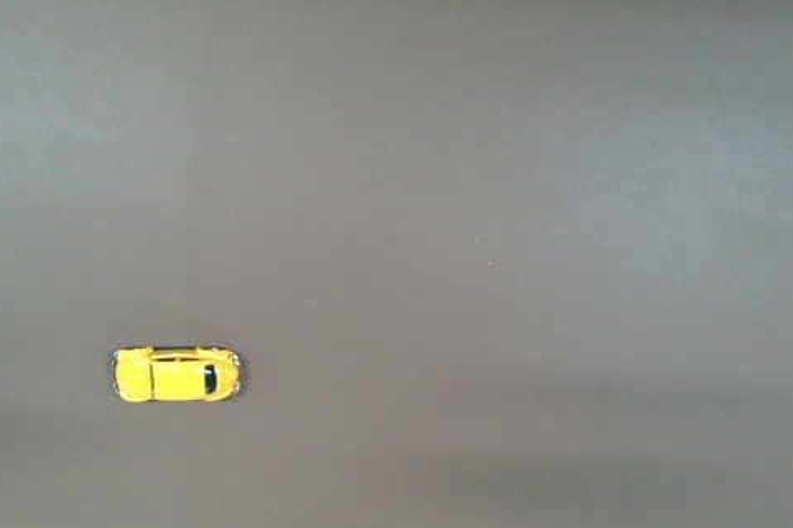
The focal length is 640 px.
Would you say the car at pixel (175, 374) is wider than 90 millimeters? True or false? False
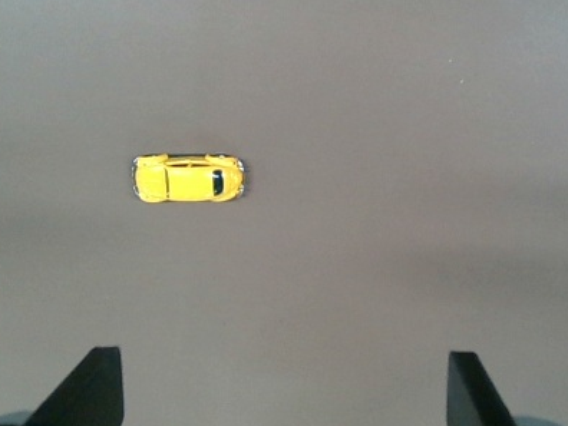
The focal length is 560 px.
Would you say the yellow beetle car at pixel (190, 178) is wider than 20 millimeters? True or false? True
